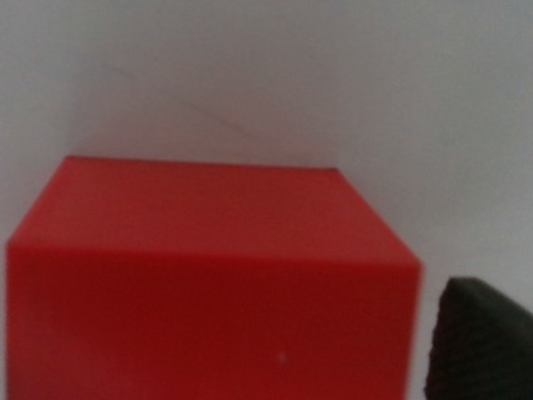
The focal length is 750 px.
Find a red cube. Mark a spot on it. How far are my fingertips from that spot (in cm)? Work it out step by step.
Where the fingertips would meet: at (206, 331), depth ≈ 11.9 cm
Red cube: at (211, 289), depth ≈ 9.9 cm
Forward = object depth - fingertip depth = 9.9 - 11.9 = -2.0 cm
Right of the fingertips ≈ 0.0 cm
Down from the fingertips ≈ -1.1 cm
Straight-line distance = √(forward² + right² + down²) = √((-2.0)² + 0.0² + (-1.1)²) = 2.3 cm
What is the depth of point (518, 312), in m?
0.105
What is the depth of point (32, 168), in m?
0.148
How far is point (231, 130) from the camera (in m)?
0.147
